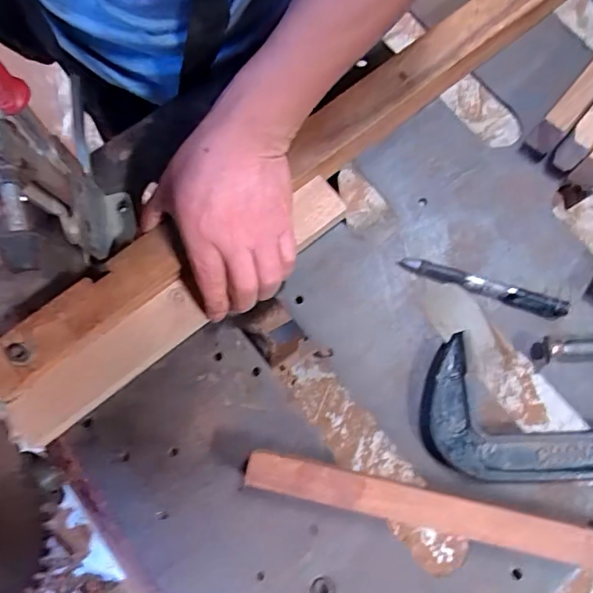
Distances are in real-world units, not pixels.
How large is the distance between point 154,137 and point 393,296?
0.856 ft

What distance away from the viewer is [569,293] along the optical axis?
0.413 m

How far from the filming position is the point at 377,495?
1.140 feet

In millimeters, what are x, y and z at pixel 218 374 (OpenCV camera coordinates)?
(-64, 64, 411)

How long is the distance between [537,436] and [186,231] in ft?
0.998

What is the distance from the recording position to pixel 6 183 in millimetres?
272

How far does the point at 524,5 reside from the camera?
43.7cm

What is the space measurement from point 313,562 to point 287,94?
1.132ft

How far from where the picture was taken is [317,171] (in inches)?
16.32

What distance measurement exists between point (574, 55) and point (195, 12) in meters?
0.337

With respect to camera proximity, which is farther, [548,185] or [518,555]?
[548,185]

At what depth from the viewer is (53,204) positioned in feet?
1.141

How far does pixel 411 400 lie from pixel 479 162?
219 millimetres

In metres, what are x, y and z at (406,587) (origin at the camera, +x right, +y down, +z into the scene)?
(0.081, 0.213, 0.369)

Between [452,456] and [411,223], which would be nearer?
[452,456]

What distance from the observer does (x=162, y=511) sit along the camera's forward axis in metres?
0.387

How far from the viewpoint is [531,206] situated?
0.438m

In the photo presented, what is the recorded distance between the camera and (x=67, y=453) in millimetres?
395

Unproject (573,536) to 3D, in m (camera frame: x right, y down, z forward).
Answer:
(0.185, 0.160, 0.336)

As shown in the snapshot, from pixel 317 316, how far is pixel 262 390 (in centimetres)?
7.6
